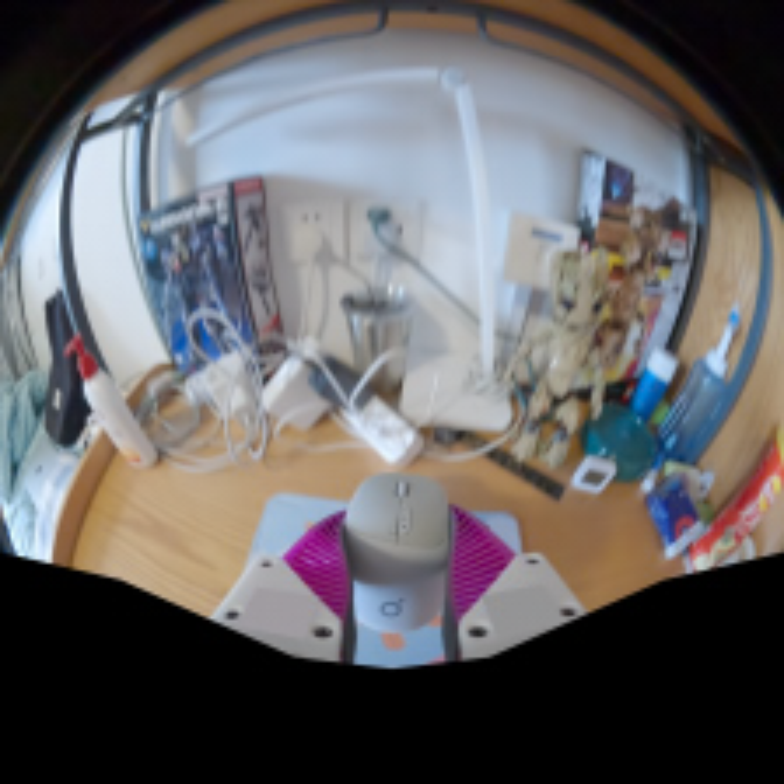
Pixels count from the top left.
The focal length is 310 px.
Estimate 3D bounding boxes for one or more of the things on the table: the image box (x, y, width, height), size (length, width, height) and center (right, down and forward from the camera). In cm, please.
1. small white digital thermometer: [570, 455, 46, 39]; [5.1, 1.2, 4.4]; [22.9, 9.7, 28.2] cm

